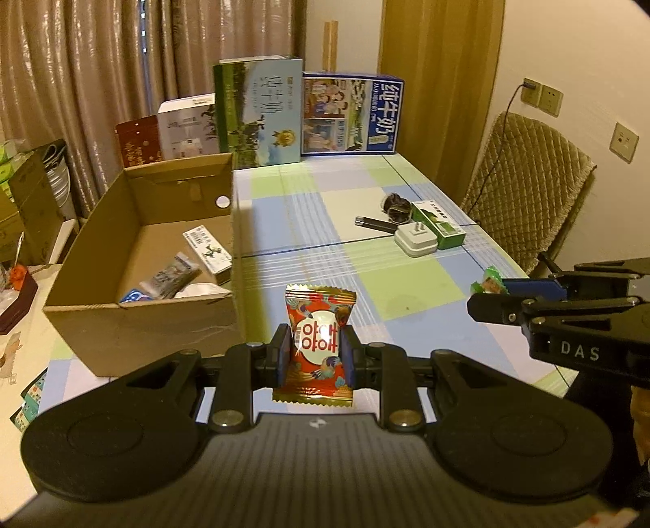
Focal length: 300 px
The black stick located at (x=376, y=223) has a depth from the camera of 55.3 centimeters.
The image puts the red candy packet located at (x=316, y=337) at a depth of 14.9 centimeters.
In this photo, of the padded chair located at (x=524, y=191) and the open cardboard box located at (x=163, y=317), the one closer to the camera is the open cardboard box.
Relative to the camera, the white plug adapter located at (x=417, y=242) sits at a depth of 49.0 centimeters.
